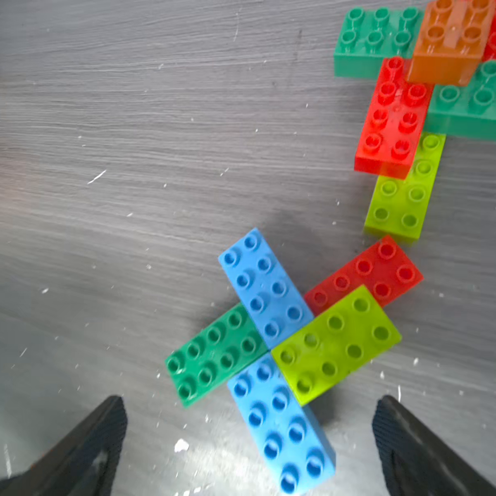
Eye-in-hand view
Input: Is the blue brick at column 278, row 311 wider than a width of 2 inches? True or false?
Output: false
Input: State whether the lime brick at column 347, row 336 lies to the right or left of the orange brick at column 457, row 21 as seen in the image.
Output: left
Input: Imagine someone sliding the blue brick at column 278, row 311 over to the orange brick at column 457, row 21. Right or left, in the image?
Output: right
